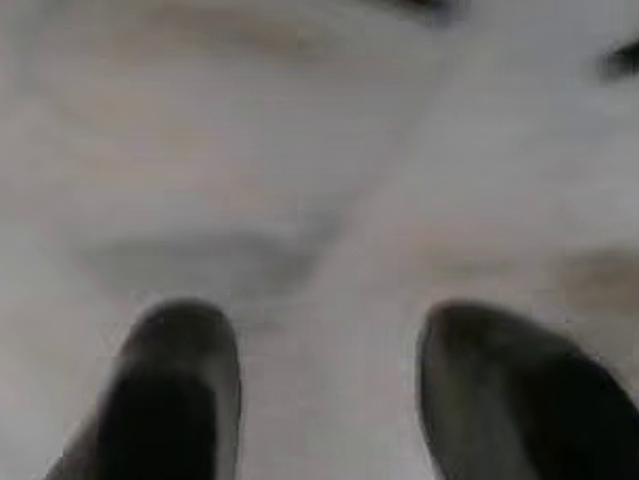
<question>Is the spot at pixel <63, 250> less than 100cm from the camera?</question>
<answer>yep</answer>
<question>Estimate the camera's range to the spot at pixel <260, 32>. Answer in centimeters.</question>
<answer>77.5cm</answer>
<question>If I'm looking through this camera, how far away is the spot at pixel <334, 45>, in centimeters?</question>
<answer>77.5cm</answer>
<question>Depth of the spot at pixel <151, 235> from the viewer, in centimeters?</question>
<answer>72.8cm</answer>
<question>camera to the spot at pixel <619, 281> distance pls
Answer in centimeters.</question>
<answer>67.5cm</answer>
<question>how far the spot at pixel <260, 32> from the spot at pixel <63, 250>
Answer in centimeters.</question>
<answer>26.5cm</answer>
